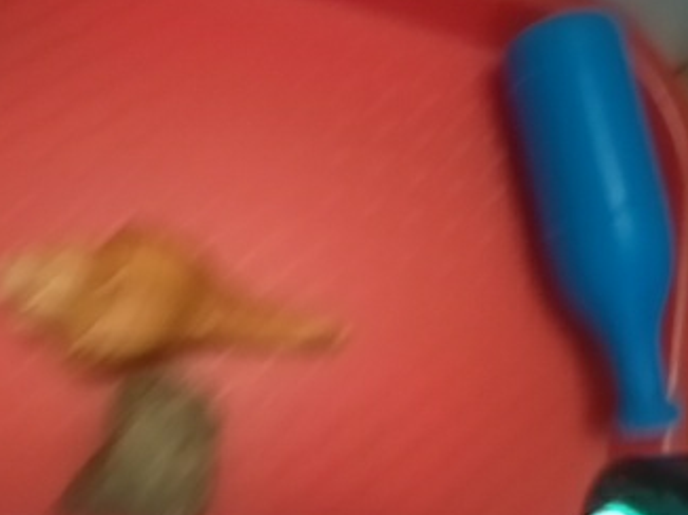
Q: What's the actual width across the blue bottle? (in centimetres)
A: Roughly 3.3 cm.
Q: How long is the blue bottle, measured along its longest visible side? (in centimetres)
A: Roughly 11.3 cm.
